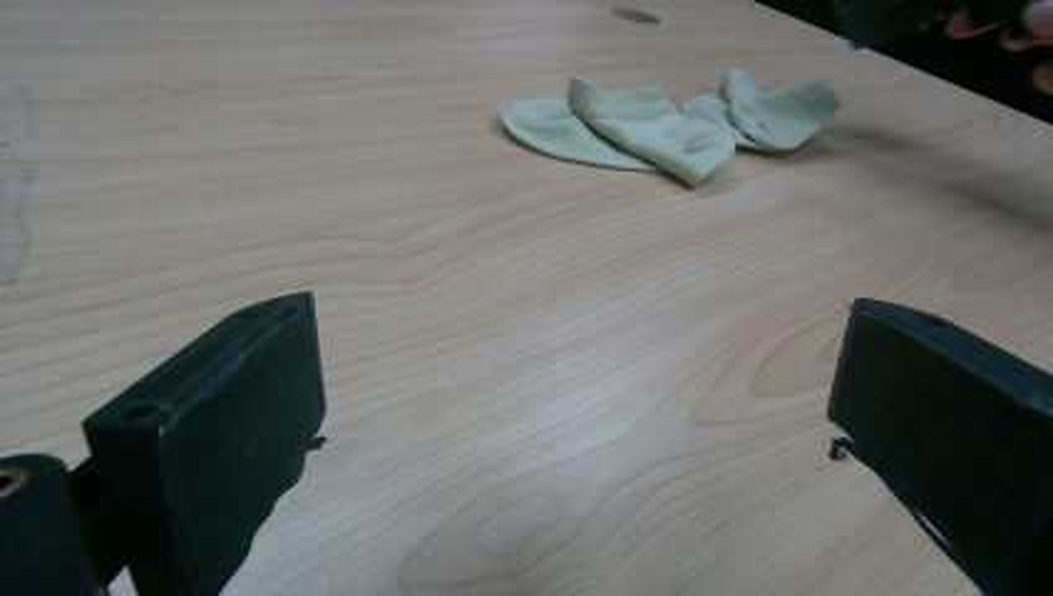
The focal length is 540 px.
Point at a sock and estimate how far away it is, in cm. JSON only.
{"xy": [689, 145], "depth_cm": 28.9}
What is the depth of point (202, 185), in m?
0.220
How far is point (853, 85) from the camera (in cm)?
47.6
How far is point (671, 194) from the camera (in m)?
0.274
